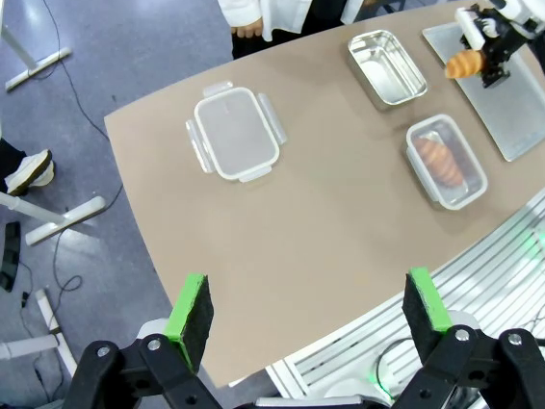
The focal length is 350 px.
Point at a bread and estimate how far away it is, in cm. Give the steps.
Pixel: (435, 154)
Endpoints: (428, 139), (453, 187)
Apparent size = √((453 - 428)² + (187 - 139)²) = 54 px
Actual size ≈ 11.8 cm
Distance = focal length × actual size / apparent size = 350 × 11.8 / 54 = 76.5 cm
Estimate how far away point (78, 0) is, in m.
1.706
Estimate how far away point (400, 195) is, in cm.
70.3
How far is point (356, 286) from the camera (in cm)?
64.0
